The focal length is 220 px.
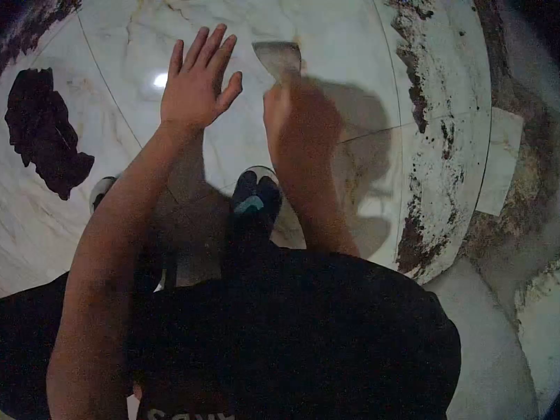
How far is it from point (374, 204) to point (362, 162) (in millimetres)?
135

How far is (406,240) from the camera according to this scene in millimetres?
628

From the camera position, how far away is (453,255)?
0.800m

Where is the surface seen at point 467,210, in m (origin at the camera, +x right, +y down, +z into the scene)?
(0.777, -0.026, 0.639)

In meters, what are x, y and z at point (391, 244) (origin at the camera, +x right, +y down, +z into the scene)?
(0.362, 0.105, 0.623)

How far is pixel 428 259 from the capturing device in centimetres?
74.7

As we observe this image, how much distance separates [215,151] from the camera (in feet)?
1.187

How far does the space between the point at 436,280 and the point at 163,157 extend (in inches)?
48.50

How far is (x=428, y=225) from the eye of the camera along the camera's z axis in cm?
61.7

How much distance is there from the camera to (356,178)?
44.7 cm

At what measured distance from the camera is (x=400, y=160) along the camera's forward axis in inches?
17.68

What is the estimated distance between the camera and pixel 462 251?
80.6 cm

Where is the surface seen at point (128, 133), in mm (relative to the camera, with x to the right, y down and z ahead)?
(-255, -139, 285)

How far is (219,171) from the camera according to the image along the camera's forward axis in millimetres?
380
